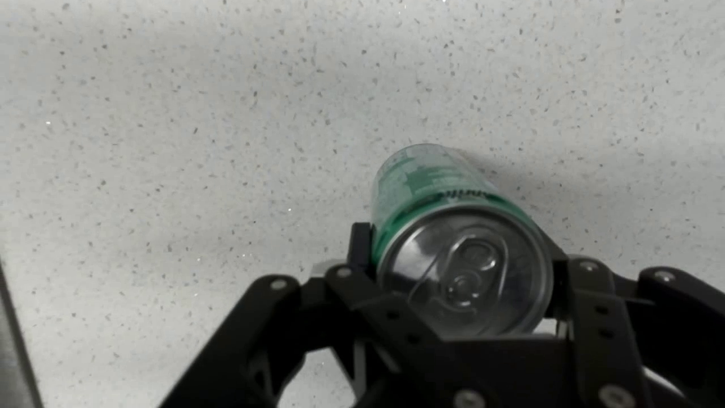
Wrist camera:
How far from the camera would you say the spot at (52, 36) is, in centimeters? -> approximately 20.9 centimeters
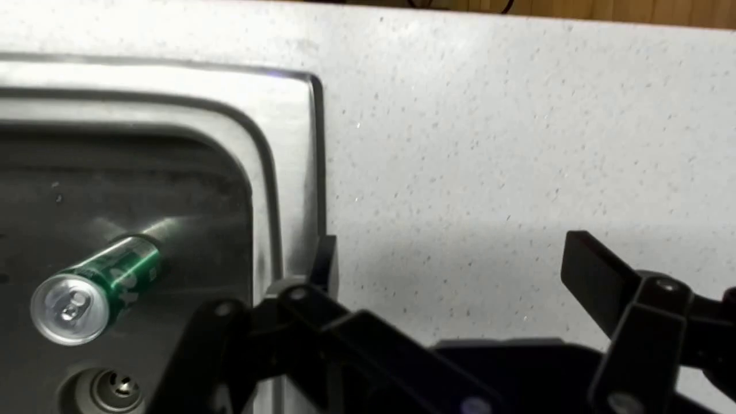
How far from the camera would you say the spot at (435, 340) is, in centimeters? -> approximately 30.9 centimeters
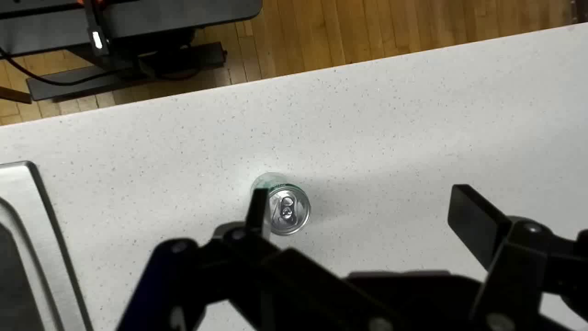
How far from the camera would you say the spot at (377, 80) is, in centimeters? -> approximately 47.4 centimeters
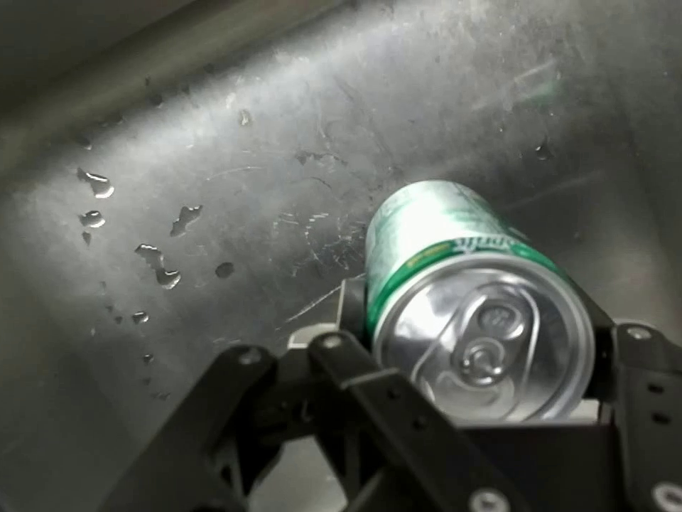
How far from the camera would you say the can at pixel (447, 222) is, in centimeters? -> approximately 15.0 centimeters
